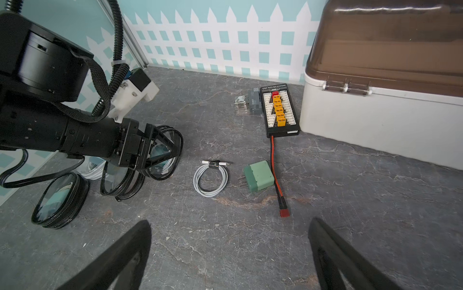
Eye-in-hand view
How far forward must the end effector still travel before its fingertips draw level with the black connector board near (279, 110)? Measure in cm. Roughly is fine. -> 29 cm
Do we move right or left to line up with the black connector board? -> right
How far forward until the jaws are level with the teal-green plug adapter? Measure in cm. Roughly is fine. -> 17 cm
How far should you strafe to line up with the teal-green plug adapter? Measure in cm. Roughly is fine. -> right 5 cm
